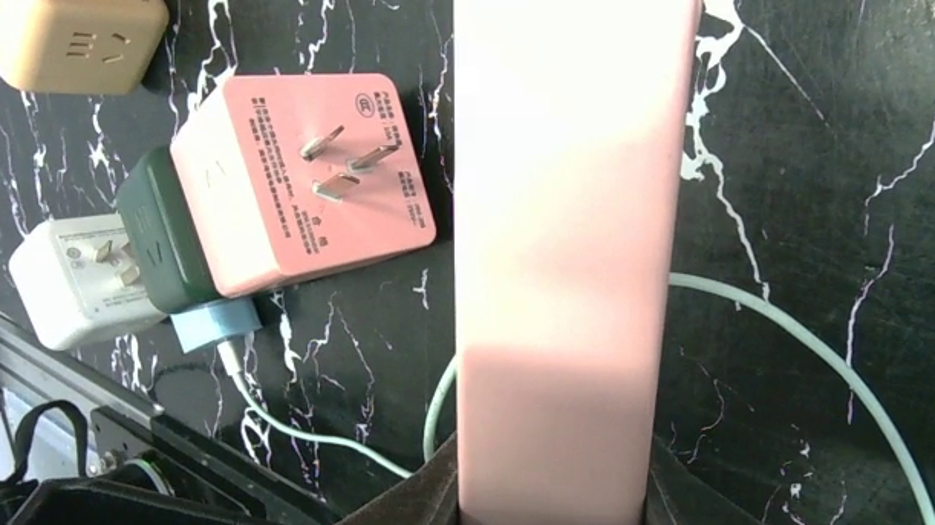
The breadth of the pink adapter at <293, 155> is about 3.1 inches.
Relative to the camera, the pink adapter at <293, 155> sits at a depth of 7.9 inches.
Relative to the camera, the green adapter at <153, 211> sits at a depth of 9.3 inches.
